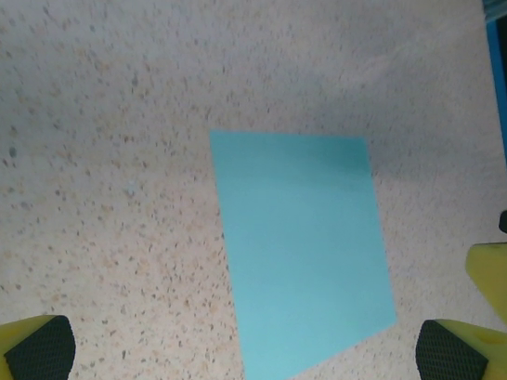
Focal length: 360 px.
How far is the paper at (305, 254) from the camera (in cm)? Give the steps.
Actual span: about 18.9 cm
Opposite edges: (287, 135), (322, 360)
Apparent span = sqrt((322 - 287)^2 + (360 - 135)^2) = 228 px
Distance from the camera = focal length * actual span / apparent span = 360 * 18.9 / 228 = 29.8 cm
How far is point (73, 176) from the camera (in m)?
0.20
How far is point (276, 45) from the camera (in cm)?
31.6
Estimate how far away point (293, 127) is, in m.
0.31
